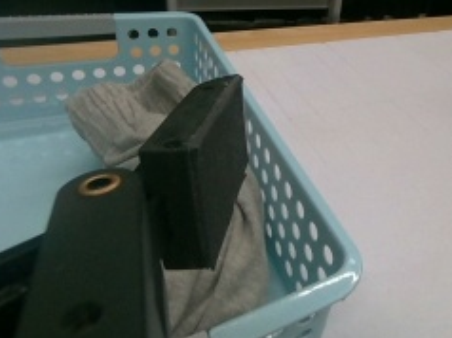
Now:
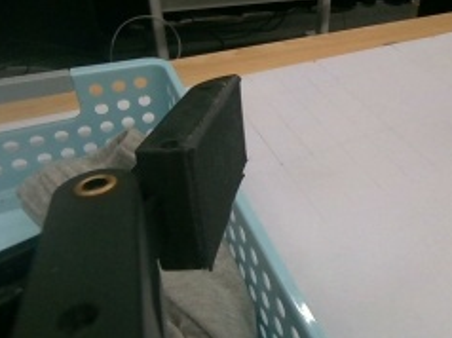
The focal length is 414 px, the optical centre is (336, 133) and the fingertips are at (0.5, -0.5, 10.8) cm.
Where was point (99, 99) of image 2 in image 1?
[135, 43]
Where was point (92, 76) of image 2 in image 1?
[131, 22]
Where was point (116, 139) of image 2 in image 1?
[151, 69]
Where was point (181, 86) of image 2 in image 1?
[212, 38]
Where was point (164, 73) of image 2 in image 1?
[194, 25]
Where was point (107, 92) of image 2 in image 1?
[143, 37]
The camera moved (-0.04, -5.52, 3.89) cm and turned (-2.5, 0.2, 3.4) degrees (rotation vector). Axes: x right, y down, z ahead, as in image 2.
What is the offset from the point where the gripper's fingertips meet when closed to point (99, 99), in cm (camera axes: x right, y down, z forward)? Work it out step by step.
Match in image 1: (135, 43)
Lens distortion: small
With the camera's turn undone = (135, 43) rotated by (2.5, -0.2, -3.4) degrees = (126, 36)
Disparity in y = 36 - 99 = -63 px
Pixels from centre = 36 - 133 = -97 px
Depth = (focal length · move down - pixels from centre · move ahead) / disparity = (414 · (-5.52) - (-97) · 3.89) / (-63) = (-2285.28 - (-377.33)) / (-63) = -1907.95 / (-63) = 30.3 cm
Right of the camera ≈ -17.5 cm
Down from the camera ≈ -2.5 cm
Offset = (right, down, depth) - fingertips = (-17.5, -2.5, 30.3) - (0.5, -0.5, 10.8) = (-18.0, -2.0, 19.5) cm
If I closed now, would that point be between the fingertips? no
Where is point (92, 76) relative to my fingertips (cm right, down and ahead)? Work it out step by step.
Match in image 1: (131, 22)
Lens distortion: small
With the camera's turn undone = (131, 22) rotated by (2.5, -0.2, -3.4) degrees = (120, 15)
Disparity in y = 15 - 76 = -61 px
Pixels from centre = 15 - 133 = -118 px
Depth = (focal length · move down - pixels from centre · move ahead) / disparity = (414 · (-5.52) - (-118) · 3.89) / (-61) = (-2285.28 - (-459.02)) / (-61) = -1826.26 / (-61) = 29.9 cm
Right of the camera ≈ -17.8 cm
Down from the camera ≈ -4.2 cm
Offset = (right, down, depth) - fingertips = (-17.8, -4.2, 29.9) - (0.5, -0.5, 10.8) = (-18.3, -3.7, 19.1) cm
If I closed now, would that point be between the fingertips? no
